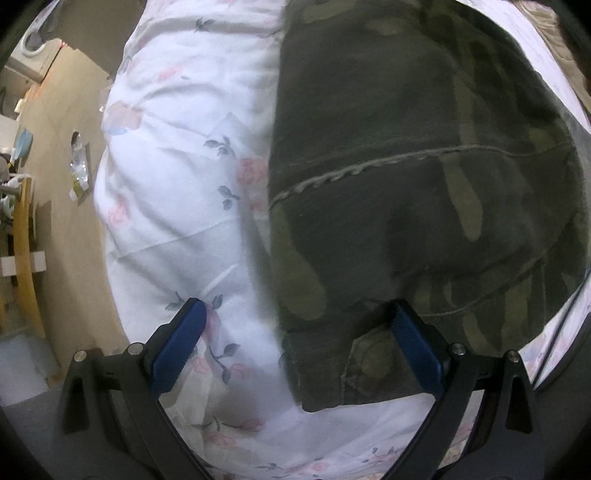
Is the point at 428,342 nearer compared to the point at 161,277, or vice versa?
the point at 428,342

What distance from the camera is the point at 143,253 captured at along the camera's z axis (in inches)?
4.15

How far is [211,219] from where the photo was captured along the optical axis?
112mm

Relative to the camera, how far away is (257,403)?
0.108m

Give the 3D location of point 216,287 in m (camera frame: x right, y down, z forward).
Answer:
(-0.042, 0.026, 0.112)

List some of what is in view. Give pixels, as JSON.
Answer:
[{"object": "beige floor", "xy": [63, 185]}]

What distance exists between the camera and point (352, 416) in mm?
111

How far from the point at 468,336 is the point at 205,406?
0.166m

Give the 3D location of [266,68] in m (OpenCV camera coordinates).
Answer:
(-0.020, -0.108, 0.115)

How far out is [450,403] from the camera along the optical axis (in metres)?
0.037

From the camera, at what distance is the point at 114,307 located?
0.108 metres

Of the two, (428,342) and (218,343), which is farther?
(218,343)

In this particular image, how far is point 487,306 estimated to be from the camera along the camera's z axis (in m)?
0.092

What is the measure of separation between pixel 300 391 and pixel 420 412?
0.098 m

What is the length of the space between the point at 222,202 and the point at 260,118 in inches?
2.06

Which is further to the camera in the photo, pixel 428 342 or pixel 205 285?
pixel 205 285

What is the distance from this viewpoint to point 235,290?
113 millimetres
